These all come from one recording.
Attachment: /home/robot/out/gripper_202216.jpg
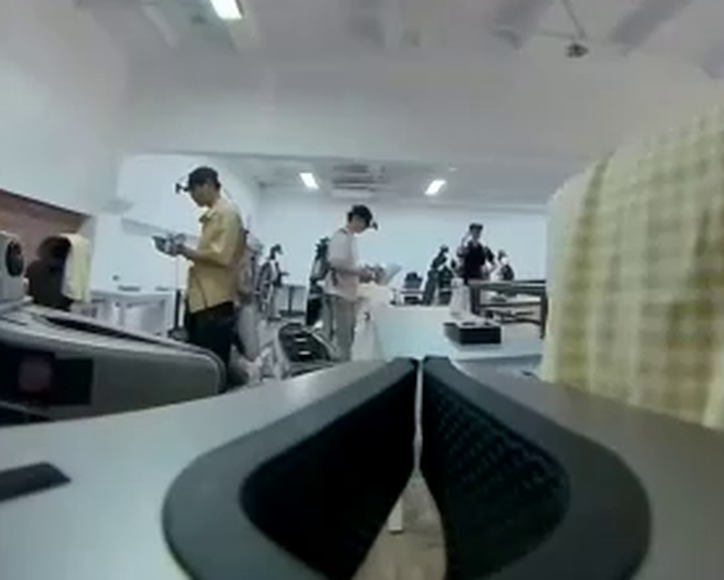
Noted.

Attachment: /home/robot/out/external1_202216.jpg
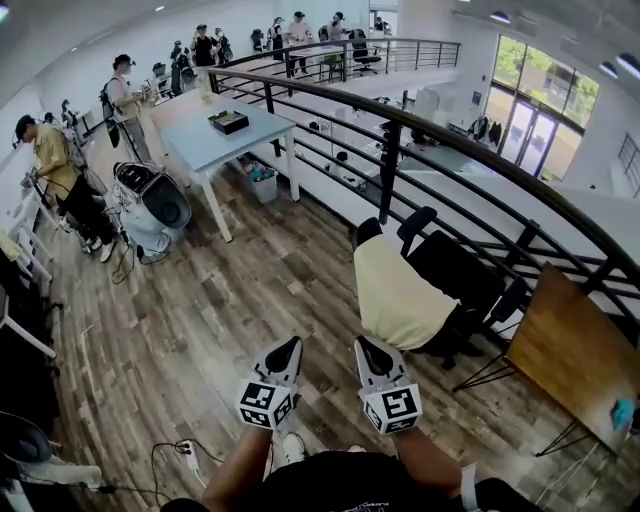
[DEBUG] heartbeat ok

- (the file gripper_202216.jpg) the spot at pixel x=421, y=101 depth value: 3.70 metres.
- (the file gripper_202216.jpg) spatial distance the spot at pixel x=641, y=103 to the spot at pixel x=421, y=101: 2.56 metres.
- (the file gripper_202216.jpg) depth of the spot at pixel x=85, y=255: 2.41 metres.
